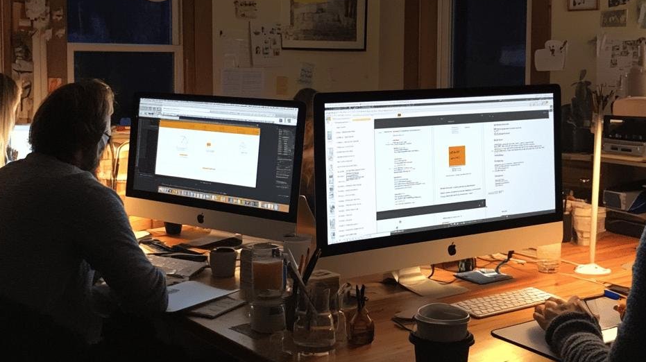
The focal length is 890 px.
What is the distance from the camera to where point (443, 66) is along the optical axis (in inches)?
203

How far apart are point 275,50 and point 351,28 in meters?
0.55

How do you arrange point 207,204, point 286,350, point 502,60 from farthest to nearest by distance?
point 502,60
point 207,204
point 286,350

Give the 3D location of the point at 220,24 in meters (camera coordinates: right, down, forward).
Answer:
(-0.54, -0.82, 4.66)

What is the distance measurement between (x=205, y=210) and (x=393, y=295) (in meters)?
0.77

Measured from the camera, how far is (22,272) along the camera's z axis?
6.55 feet

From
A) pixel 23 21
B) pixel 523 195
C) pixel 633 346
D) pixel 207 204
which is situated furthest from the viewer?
pixel 23 21

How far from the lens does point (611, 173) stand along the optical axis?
375 centimetres

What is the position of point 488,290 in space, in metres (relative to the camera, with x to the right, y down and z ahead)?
(0.42, 0.27, 2.25)

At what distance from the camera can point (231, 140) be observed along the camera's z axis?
103 inches

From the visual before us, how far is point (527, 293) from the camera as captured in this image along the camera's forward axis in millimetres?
2179

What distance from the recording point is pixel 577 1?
405 cm

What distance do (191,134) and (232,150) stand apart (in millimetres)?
172

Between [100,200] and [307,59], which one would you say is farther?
[307,59]

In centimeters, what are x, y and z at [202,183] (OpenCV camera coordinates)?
(-36, 1, 270)

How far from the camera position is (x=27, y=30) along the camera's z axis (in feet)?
13.4

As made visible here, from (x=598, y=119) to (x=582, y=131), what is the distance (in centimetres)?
136

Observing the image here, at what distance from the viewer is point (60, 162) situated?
2106 millimetres

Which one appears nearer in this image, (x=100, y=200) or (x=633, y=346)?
(x=633, y=346)

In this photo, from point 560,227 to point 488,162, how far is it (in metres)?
0.31

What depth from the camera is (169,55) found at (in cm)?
467

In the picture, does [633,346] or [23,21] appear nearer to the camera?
[633,346]

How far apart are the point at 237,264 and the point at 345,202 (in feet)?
2.25
